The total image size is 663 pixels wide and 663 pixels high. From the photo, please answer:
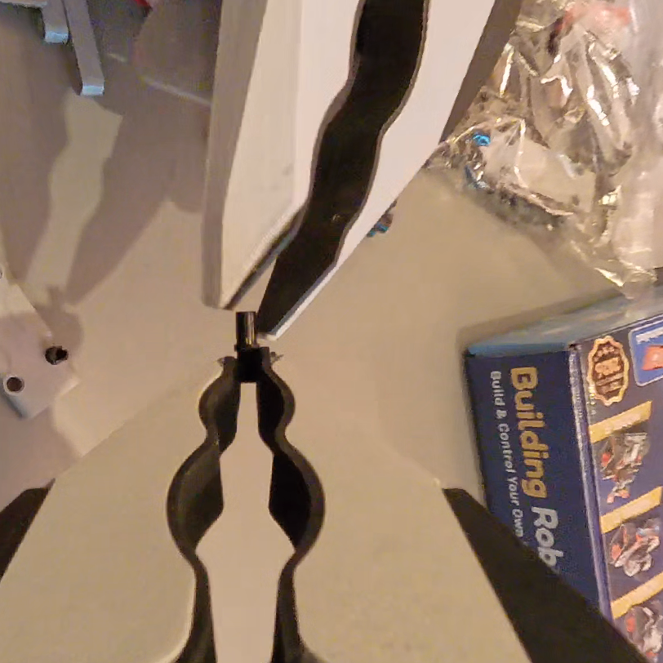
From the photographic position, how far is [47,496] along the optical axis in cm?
8.6

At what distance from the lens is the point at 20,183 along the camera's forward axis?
0.219 meters

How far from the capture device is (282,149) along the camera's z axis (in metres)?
0.131

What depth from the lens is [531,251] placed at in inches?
15.35

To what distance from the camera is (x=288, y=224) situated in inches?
5.36

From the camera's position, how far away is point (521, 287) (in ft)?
1.255

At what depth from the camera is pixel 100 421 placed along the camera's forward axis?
8.86 inches

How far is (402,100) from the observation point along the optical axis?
15.8 centimetres

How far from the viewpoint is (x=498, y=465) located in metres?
0.338
